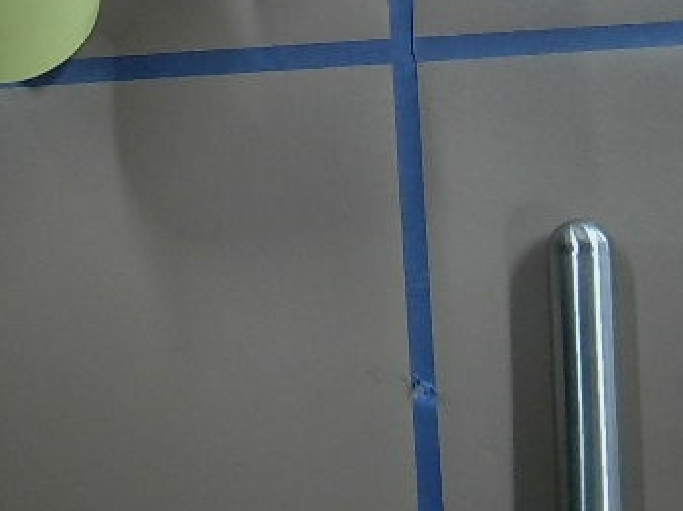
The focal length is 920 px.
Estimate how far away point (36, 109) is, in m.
0.365
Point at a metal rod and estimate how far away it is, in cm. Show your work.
Location: (583, 287)
Endpoints: (565, 447), (618, 445)
Apparent span = sqrt((618 - 565)**2 + (447 - 445)**2) = 53 px
Actual span ~ 1.9 cm
Depth = focal length * actual span / apparent span = 920 * 1.9 / 53 = 33.0 cm
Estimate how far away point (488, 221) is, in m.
0.359
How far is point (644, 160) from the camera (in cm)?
35.7
